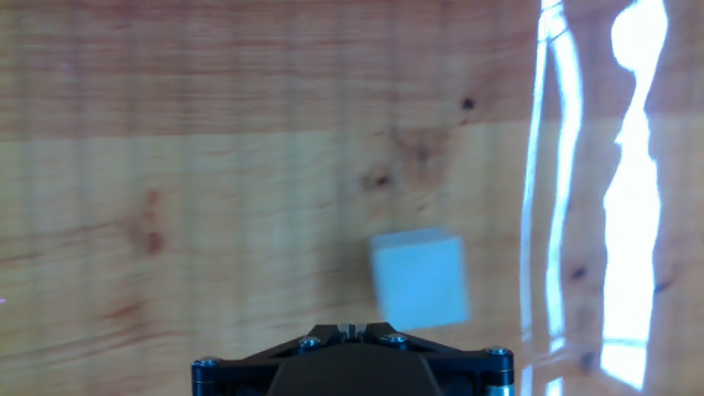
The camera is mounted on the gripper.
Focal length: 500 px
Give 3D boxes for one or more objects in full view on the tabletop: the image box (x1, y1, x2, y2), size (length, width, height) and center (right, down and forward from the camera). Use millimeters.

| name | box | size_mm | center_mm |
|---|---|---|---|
| light blue cube | [371, 228, 470, 331] | [63, 62, 61] | [46, 57, 371] |

